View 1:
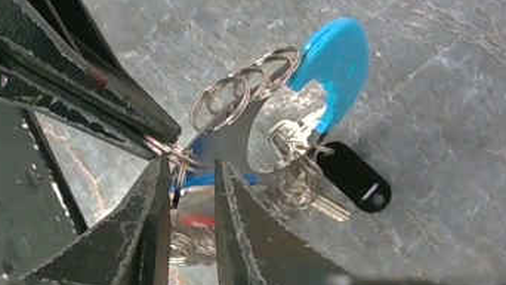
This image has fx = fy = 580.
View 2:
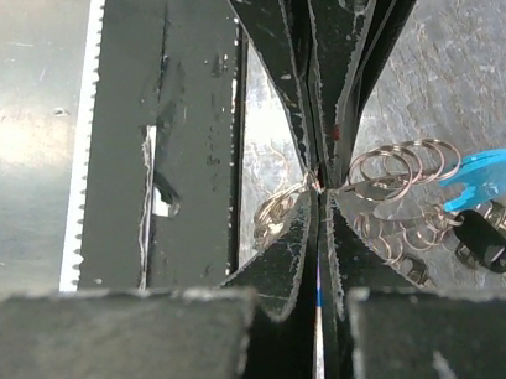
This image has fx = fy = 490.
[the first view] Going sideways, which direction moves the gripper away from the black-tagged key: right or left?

left

